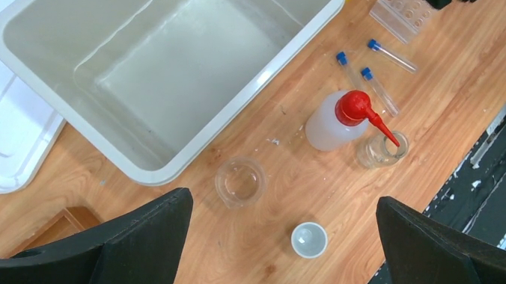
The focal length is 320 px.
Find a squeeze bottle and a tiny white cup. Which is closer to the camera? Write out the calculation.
Squeeze bottle: at (328, 125), depth ≈ 36.0 cm
Tiny white cup: at (309, 239), depth ≈ 41.5 cm
Comparison: 36.0 < 41.5
Closer: squeeze bottle
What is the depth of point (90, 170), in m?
0.42
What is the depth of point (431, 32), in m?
0.50
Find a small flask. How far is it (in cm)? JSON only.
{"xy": [380, 149], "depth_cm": 42.1}
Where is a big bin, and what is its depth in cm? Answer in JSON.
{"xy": [111, 20], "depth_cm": 38.0}
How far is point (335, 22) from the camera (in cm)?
48.1
